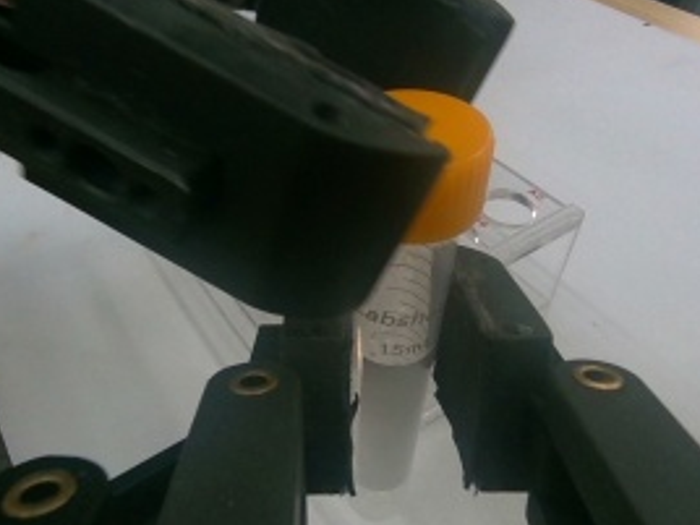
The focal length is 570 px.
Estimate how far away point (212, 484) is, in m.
0.055
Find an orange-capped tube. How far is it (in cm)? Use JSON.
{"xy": [400, 312], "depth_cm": 8.5}
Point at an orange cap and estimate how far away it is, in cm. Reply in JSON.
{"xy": [458, 129], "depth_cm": 6.6}
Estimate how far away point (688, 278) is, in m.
0.254
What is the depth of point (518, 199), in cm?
17.7
